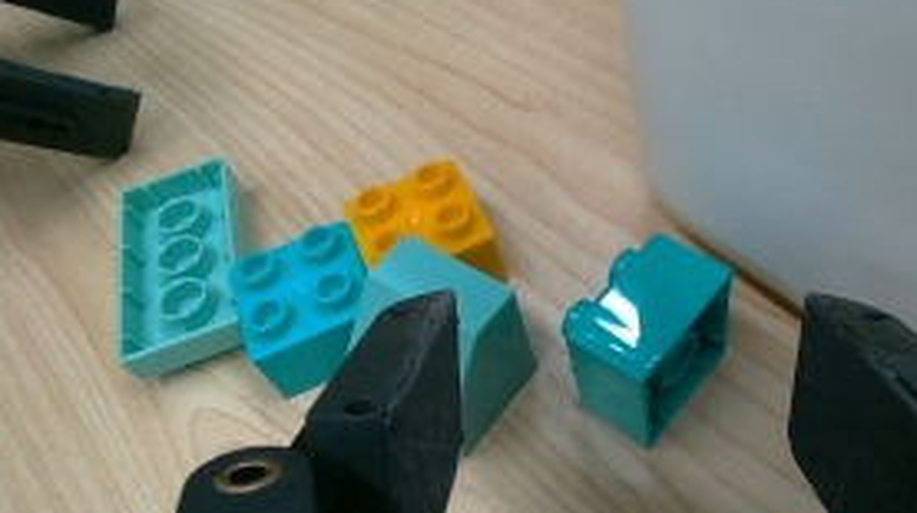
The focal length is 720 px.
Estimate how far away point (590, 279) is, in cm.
18.6
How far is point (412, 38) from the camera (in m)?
0.26
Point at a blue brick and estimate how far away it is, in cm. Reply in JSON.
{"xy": [299, 299], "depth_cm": 17.1}
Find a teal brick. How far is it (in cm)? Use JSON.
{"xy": [650, 339], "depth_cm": 13.7}
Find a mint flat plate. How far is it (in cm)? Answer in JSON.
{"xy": [177, 266], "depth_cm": 20.0}
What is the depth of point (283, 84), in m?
0.25
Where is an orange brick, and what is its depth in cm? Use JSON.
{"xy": [425, 216], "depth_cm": 18.0}
